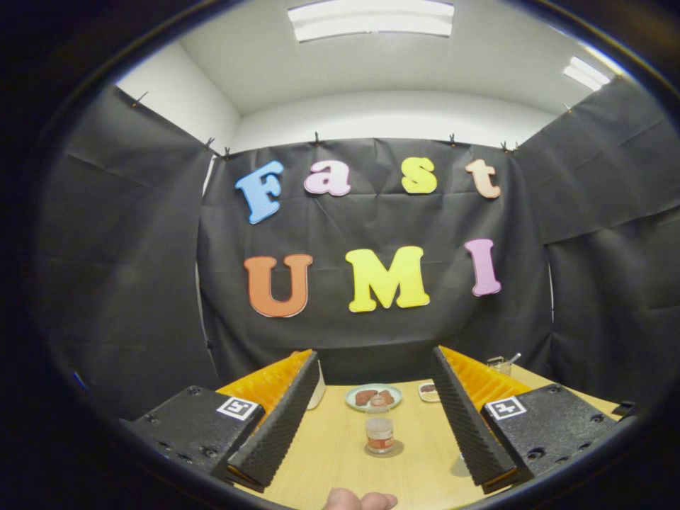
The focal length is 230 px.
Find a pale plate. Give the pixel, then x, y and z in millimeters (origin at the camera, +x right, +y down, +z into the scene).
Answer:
(350, 399), at (17, 582, 672)

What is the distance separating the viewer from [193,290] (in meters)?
0.932

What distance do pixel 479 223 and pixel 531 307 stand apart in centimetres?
58.9

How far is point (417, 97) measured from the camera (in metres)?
1.643

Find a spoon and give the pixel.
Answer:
[515, 358]

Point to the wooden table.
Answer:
(333,453)

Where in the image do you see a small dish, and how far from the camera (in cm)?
(428, 390), 66.7 cm

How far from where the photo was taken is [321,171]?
1.173m

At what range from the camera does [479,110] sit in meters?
1.497

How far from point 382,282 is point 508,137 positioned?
1878mm

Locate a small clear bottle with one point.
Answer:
(380, 430)

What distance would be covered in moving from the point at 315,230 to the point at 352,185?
1.084 feet

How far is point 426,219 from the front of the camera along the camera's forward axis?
1.050 metres

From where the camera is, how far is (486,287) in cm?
91.0

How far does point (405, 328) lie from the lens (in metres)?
0.893

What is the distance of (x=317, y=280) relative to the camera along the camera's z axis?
0.982 meters

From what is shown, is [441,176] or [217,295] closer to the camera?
[217,295]

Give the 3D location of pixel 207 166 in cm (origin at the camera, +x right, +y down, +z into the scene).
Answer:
(-80.5, -59.7, 111.2)

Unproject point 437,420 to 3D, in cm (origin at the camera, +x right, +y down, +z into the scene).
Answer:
(26.6, 56.8, 47.3)

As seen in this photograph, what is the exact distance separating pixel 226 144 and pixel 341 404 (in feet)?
8.159

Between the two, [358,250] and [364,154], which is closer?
[358,250]

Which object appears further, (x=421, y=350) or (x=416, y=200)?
(x=416, y=200)
